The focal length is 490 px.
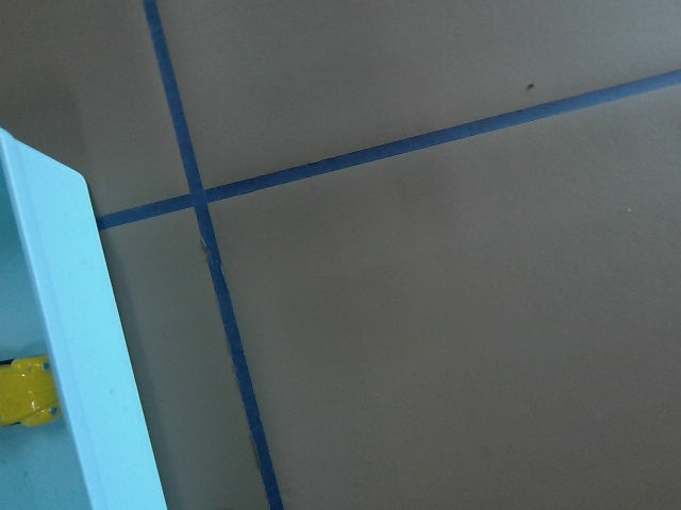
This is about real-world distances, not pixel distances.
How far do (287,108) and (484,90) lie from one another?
0.15m

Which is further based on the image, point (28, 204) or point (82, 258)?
point (82, 258)

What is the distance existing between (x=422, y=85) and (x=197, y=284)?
223mm

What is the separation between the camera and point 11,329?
0.36 m

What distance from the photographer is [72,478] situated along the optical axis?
1.189 ft

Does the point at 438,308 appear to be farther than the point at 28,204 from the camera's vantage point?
Yes

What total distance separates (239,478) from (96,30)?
1.147 feet

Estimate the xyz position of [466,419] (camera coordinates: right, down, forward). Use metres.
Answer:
(0.092, 0.123, 0.364)

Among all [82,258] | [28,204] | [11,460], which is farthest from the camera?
[11,460]

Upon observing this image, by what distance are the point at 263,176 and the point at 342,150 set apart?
0.06 metres

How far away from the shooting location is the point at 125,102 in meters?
0.36

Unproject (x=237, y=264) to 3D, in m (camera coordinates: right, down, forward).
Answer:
(-0.077, 0.008, 0.364)

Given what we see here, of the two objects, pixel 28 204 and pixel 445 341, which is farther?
pixel 445 341

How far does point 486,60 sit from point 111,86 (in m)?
0.28

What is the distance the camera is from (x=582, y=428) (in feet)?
1.20

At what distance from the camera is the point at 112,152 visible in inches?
14.33

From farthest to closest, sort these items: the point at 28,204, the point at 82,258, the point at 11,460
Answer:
the point at 11,460
the point at 82,258
the point at 28,204

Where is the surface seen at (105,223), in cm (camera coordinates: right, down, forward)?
(-17.5, -2.2, 36.4)

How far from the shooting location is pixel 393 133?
36.6 centimetres

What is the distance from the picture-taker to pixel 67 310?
290 millimetres

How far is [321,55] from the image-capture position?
14.41 inches

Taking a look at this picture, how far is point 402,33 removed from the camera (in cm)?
36.6

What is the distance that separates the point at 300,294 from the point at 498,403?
0.17m
